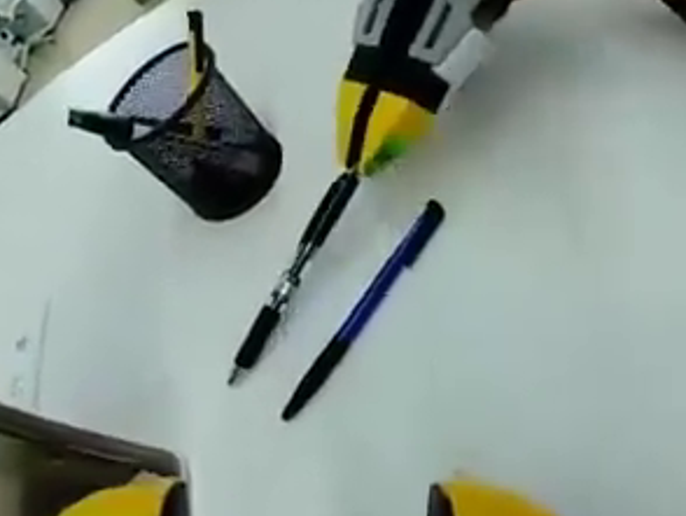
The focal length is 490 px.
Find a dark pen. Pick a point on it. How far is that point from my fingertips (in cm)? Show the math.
Where the fingertips would meet: at (299, 443), depth ≈ 12.4 cm
Dark pen: at (425, 225), depth ≈ 26.4 cm
Forward = object depth − fingertip depth = 26.4 − 12.4 = 14.0 cm
Right of the fingertips ≈ 6.6 cm
Down from the fingertips ≈ -6.6 cm
Distance = √(forward² + right² + down²) = √(14.0² + 6.6² + (-6.6)²) = 16.8 cm
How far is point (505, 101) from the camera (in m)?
0.284
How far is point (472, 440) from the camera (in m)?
0.207
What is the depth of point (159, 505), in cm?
9.2
